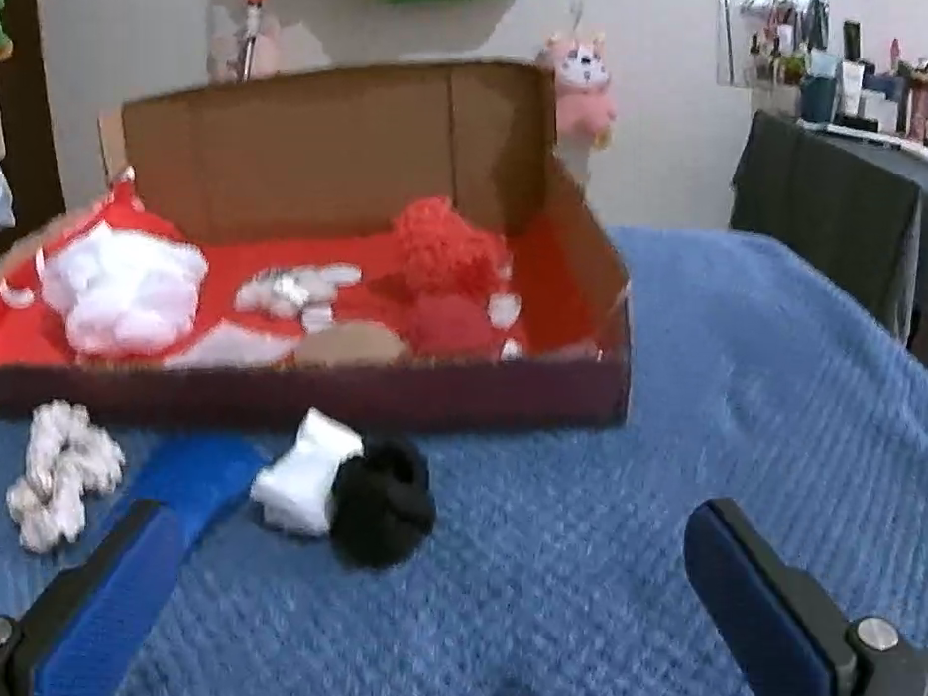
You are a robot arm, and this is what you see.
The real-world width of the black pompom near (x=383, y=517) is close to 3 centimetres.
The camera sees the cloth near (x=906, y=235) at a depth of 65 centimetres.
By my estimate, the black pompom near (x=383, y=517) is 19 centimetres from the camera.
